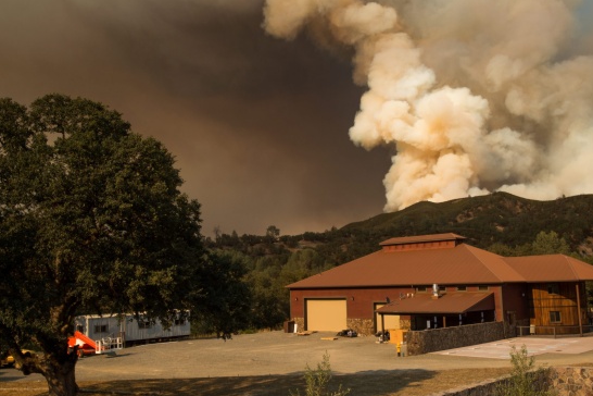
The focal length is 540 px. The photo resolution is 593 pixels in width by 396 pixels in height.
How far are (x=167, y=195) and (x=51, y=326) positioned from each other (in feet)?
17.6

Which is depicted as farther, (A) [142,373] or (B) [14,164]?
(A) [142,373]

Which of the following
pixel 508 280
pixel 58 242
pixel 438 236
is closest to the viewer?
pixel 58 242

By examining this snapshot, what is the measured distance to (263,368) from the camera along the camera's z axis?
3180cm

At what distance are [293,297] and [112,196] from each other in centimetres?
4395

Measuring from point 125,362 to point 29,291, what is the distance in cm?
2186

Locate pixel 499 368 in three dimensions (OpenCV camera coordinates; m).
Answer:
(9.65, 8.10, 25.51)

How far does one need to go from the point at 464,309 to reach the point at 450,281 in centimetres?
713

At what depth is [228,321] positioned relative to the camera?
20528 millimetres

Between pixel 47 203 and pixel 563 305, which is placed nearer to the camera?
pixel 47 203

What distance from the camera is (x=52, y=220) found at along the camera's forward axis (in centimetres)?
1705

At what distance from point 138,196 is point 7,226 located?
151 inches

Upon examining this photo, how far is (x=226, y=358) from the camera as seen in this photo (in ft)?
123

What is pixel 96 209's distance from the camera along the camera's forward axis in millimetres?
17604

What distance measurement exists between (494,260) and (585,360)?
74.2ft

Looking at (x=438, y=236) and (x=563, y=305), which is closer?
(x=563, y=305)

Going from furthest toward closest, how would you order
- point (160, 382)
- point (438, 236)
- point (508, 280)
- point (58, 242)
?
point (438, 236)
point (508, 280)
point (160, 382)
point (58, 242)

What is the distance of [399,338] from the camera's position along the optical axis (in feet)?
126

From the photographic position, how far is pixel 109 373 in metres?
31.6

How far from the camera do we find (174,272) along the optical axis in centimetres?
1802

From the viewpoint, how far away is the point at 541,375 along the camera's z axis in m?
19.1

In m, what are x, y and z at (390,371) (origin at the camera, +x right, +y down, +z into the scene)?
(4.81, 8.85, 27.61)

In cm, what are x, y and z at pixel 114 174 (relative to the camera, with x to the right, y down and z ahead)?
(-588, -75, 1785)
